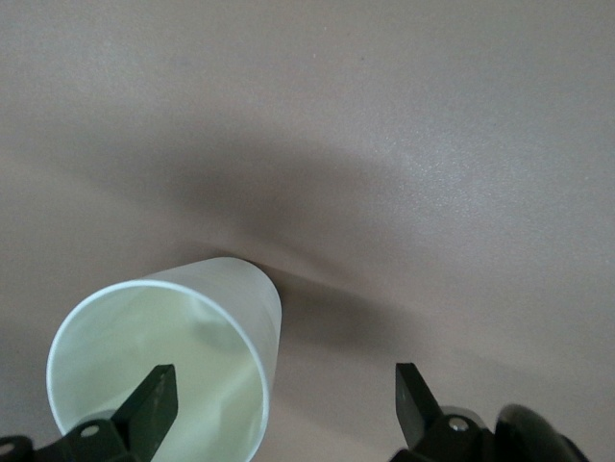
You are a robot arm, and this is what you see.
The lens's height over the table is 18.3 centimeters.
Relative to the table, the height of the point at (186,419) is 5.2 centimeters.
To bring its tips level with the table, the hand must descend 3.2 centimeters.
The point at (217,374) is 1.7 centimeters above the table.
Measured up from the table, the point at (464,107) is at 0.0 centimeters.
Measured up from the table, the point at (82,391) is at 7.1 centimeters.
